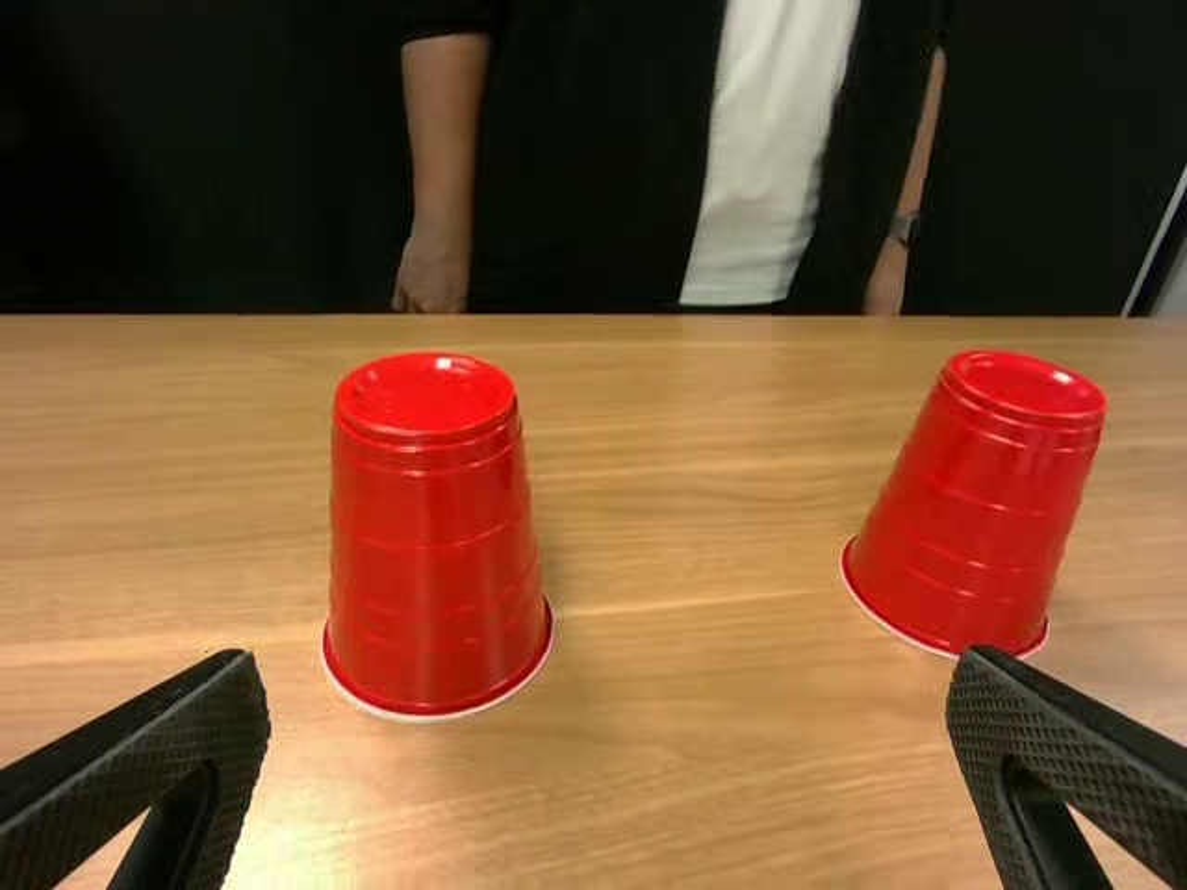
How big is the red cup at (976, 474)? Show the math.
Real size ≈ 13.4 cm
Edge pixels: (929, 649), (1010, 353)
Size in pixels = √((1010 − 929)² + (649 − 353)²) = 307 px
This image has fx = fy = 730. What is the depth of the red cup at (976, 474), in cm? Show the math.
Depth = focal length × real size / size in pixels = 730 × 13.4 / 307 = 31.9 cm
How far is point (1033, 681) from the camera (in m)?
0.072
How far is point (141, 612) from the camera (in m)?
0.300
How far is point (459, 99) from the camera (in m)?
0.580
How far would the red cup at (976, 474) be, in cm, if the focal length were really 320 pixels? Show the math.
Depth = focal length × real size / size in pixels = 320 × 13.4 / 307 = 14.0 cm
